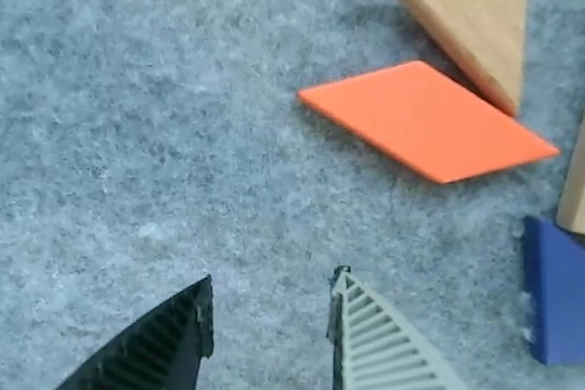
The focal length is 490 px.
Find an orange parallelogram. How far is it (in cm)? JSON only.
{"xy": [428, 120], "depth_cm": 13.5}
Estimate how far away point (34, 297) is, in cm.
15.7
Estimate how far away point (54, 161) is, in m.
0.149
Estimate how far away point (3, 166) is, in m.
0.150
